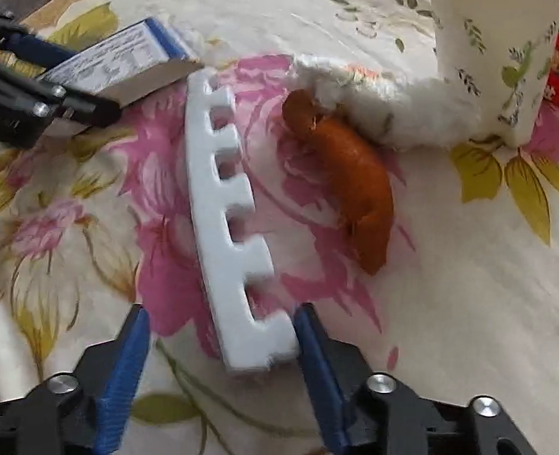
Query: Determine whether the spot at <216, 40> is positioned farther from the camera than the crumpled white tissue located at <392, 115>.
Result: yes
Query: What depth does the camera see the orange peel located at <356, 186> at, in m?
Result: about 0.126 m
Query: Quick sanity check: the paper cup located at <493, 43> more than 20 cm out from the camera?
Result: no
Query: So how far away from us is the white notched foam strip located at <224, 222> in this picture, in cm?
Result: about 13.2 cm
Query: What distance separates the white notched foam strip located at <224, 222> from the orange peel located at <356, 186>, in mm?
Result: about 48 mm
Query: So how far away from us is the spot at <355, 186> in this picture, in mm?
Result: about 126 mm
